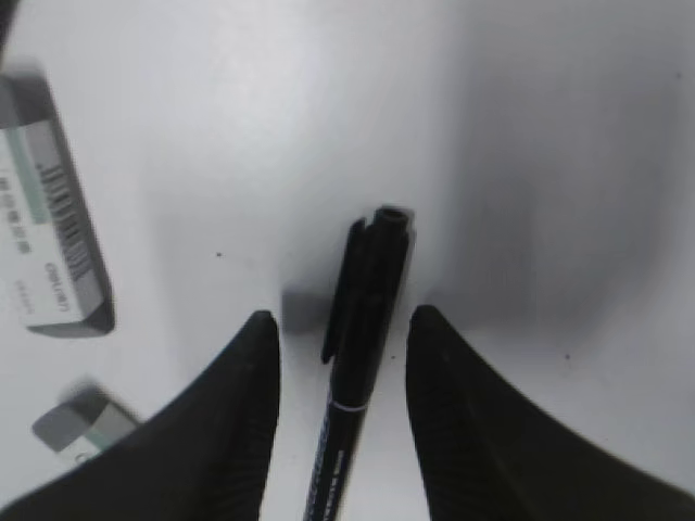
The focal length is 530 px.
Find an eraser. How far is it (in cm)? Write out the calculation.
Pixel: (49, 206)
Opposite edges: (3, 72), (74, 337)
Apparent size = √((74 − 3)² + (337 − 72)²) = 274 px
Actual size ≈ 5.6 cm
Depth = focal length × actual size / apparent size = 530 × 5.6 / 274 = 10.8 cm
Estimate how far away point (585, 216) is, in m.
0.113
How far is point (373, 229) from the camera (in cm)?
11.3
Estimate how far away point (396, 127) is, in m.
0.106
